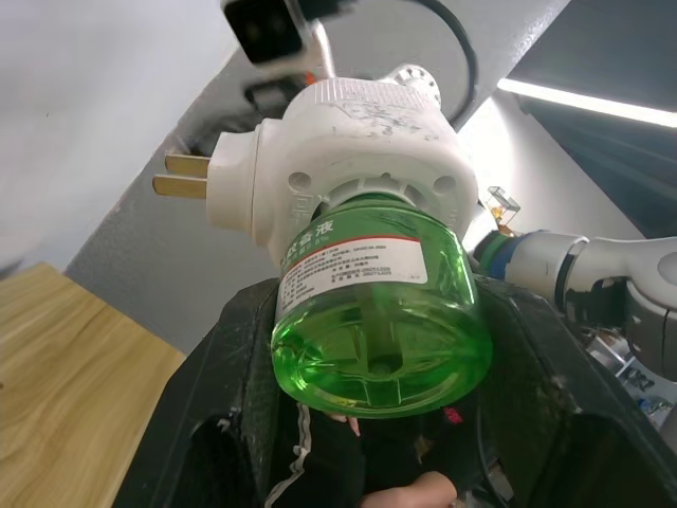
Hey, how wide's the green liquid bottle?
roughly 39 mm
